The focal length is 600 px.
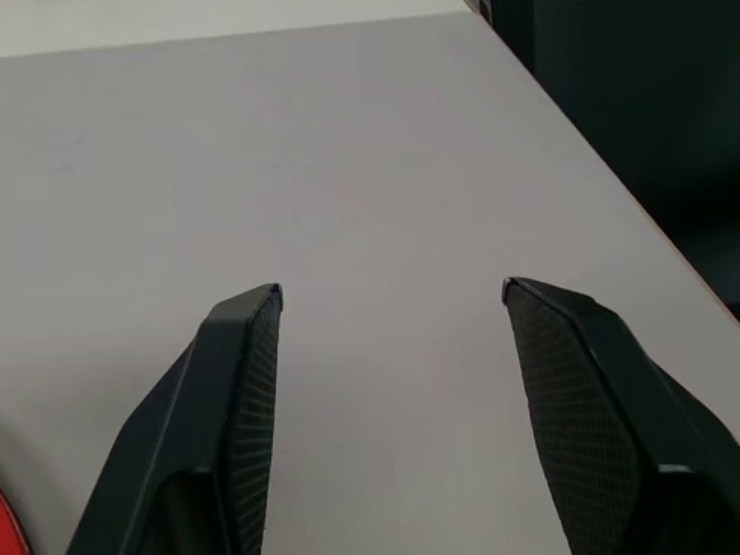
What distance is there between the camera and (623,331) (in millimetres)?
77

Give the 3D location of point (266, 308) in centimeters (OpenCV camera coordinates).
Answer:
(-1.6, 0.5, 9.0)

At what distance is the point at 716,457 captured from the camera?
64 millimetres

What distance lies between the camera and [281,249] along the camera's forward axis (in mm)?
262

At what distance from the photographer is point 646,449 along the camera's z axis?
0.207 feet

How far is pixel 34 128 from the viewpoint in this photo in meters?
0.328

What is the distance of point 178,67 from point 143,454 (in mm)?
369

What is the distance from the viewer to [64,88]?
36.0 centimetres

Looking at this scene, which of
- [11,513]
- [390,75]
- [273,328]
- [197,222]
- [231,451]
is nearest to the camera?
[231,451]

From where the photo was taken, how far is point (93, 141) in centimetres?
31.9

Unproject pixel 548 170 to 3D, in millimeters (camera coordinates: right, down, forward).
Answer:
(91, -55, 309)

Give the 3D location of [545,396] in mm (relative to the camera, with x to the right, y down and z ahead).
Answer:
(25, 17, 88)

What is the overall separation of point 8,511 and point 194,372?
142mm

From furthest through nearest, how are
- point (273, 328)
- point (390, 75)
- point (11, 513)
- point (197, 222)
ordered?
point (390, 75) → point (197, 222) → point (11, 513) → point (273, 328)

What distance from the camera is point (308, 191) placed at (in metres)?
0.291

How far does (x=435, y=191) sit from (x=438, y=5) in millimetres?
228

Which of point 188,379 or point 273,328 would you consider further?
point 273,328

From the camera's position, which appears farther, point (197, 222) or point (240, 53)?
point (240, 53)

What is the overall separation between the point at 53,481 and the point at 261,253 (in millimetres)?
118

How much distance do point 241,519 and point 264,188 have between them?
9.42 inches

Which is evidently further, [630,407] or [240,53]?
[240,53]

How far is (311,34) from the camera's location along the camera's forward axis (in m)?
0.416
